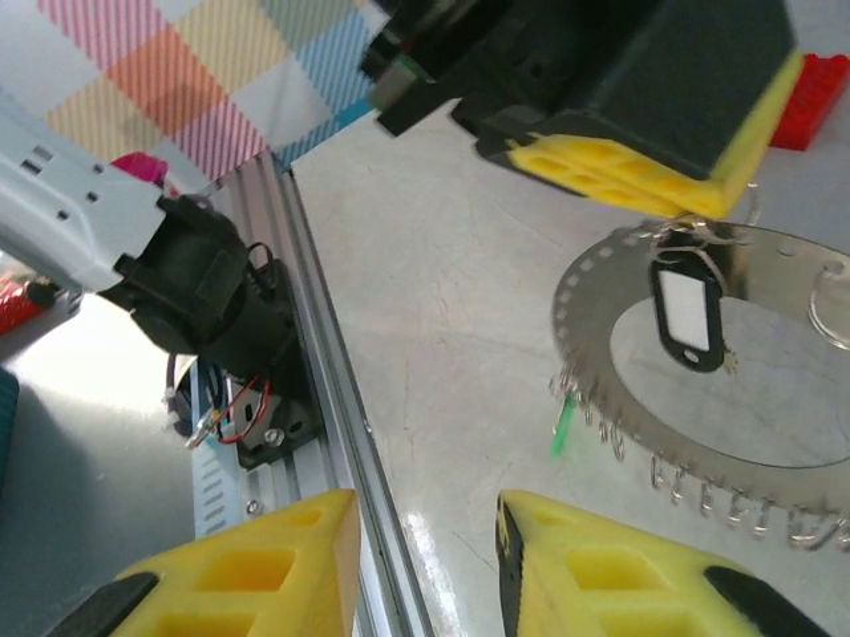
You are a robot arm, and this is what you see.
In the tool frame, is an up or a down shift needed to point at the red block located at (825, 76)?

up

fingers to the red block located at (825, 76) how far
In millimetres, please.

approximately 397 mm

